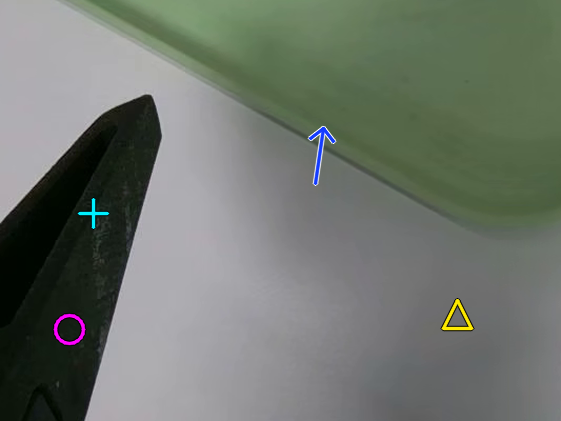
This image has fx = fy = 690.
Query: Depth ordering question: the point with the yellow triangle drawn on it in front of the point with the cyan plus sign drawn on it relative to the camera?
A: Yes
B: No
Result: B
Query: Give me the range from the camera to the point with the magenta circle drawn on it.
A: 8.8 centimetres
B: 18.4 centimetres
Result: A
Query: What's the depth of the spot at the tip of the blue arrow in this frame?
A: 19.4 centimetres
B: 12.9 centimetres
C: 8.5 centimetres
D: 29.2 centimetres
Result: A
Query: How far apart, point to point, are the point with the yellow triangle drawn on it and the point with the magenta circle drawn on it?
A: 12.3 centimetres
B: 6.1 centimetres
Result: A
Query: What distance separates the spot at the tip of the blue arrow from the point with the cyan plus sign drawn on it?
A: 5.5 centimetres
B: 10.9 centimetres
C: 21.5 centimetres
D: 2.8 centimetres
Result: B
